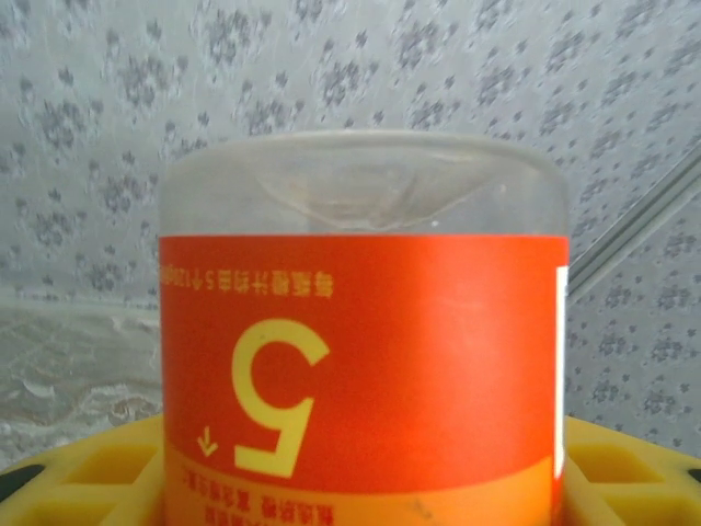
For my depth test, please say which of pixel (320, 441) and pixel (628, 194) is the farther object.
I'd go with pixel (628, 194).
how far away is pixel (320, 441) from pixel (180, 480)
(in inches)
Approximately 0.9 in.
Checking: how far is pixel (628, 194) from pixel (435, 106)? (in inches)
Roughly 16.9 in in a straight line.
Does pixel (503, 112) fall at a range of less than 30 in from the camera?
yes
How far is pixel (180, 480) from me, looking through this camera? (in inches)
2.3 in from the camera.
